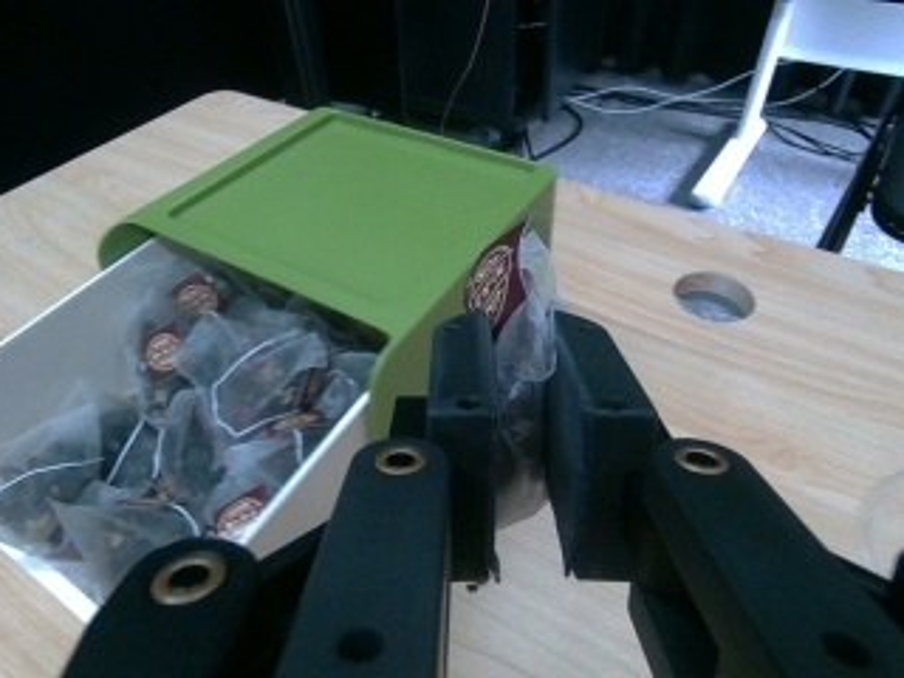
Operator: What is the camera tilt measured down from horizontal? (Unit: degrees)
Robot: roughly 45 deg
